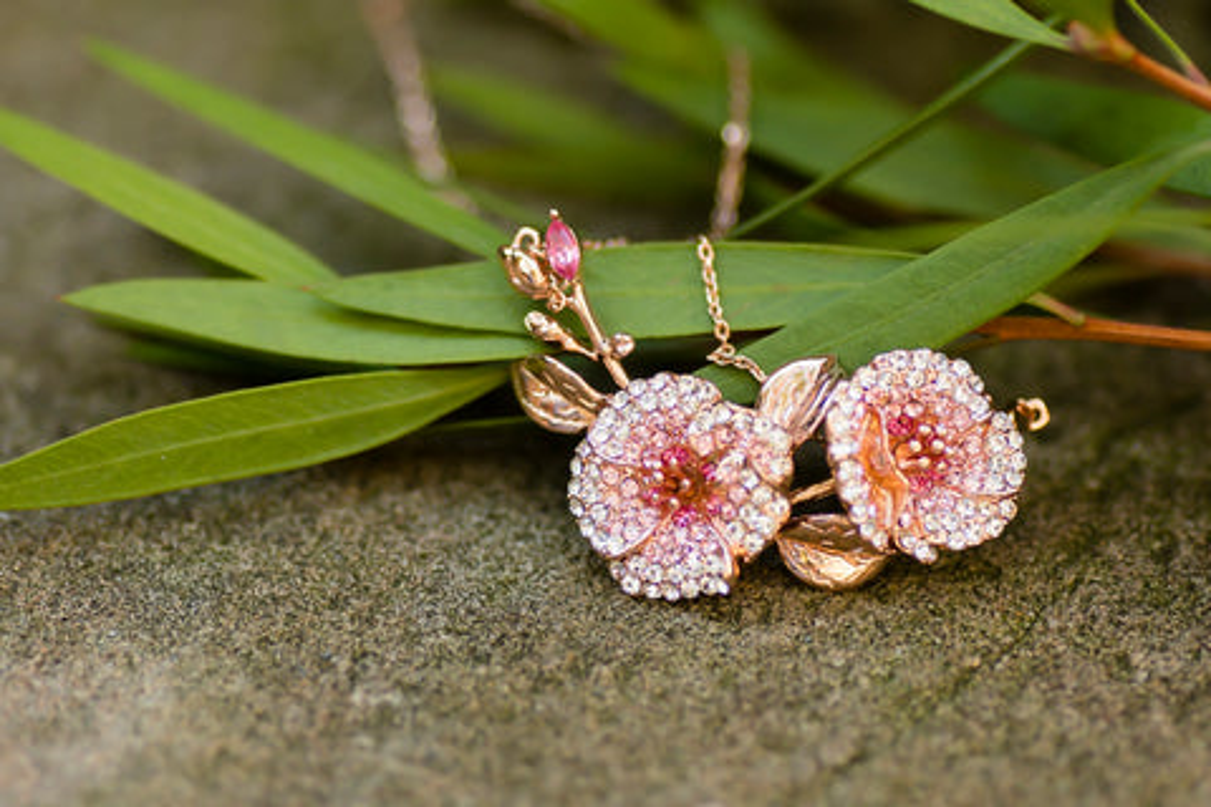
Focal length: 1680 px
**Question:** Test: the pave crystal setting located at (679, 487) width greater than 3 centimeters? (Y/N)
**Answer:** N.

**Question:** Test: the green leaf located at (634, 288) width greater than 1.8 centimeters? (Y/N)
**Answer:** N.

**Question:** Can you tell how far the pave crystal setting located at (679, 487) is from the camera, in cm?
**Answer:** About 15.0 centimeters.

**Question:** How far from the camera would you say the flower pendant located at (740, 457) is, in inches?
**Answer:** About 5.7 inches.

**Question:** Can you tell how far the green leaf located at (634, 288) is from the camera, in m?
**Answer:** About 0.154 meters.

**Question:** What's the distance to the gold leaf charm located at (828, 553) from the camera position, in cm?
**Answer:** About 14.6 centimeters.

